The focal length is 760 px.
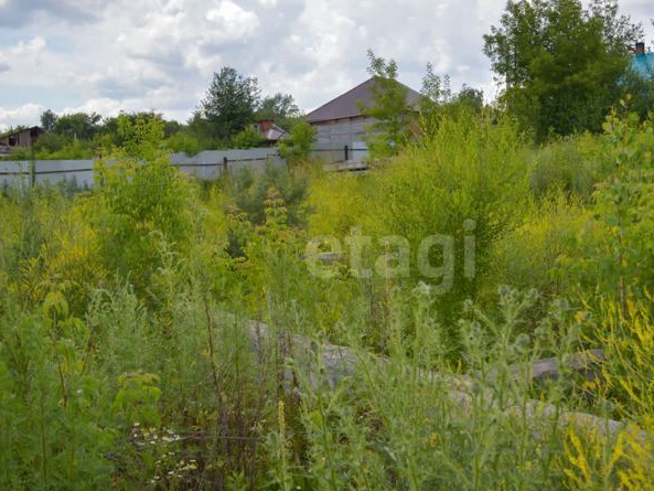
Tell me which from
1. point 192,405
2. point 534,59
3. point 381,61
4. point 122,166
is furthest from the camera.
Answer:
point 534,59

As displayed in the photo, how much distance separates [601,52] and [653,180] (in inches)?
909

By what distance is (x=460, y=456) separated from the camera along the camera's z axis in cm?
196

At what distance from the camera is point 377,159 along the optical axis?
11.9 meters

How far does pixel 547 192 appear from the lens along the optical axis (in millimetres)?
10115

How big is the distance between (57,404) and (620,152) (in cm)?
336

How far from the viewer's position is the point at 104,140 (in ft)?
22.7

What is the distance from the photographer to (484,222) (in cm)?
524

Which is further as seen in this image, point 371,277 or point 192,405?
point 371,277

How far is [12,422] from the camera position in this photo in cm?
224

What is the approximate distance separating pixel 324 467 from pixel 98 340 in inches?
98.6

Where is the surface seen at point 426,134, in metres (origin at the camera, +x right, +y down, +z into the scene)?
(0.81, -0.90, 6.13)

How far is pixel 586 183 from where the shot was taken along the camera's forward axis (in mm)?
10263

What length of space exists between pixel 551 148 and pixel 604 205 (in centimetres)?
925

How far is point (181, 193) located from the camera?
6.31 meters

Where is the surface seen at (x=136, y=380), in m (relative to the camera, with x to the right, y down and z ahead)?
(-0.68, 0.48, 2.79)

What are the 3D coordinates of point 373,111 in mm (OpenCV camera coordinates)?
(1173, -3352, 19132)

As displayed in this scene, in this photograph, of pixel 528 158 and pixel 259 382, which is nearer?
pixel 259 382

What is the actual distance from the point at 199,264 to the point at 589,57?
26.4m

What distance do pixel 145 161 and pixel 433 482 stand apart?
502cm

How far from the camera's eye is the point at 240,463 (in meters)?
3.10

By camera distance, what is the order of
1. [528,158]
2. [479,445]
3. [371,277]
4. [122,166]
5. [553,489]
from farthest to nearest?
[528,158]
[122,166]
[371,277]
[553,489]
[479,445]

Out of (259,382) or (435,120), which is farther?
(435,120)
